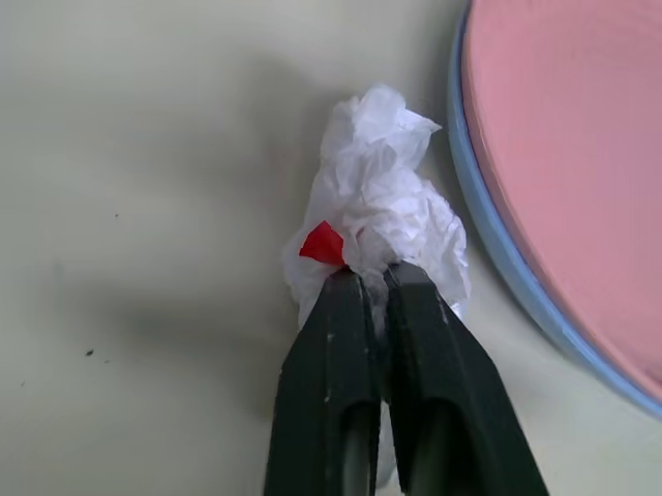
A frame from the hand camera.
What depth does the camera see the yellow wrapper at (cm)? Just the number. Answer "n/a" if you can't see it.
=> n/a
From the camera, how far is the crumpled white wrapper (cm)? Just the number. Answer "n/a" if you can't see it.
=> 9.1
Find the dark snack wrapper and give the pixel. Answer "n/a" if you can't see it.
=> n/a
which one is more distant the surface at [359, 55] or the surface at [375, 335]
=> surface at [359, 55]
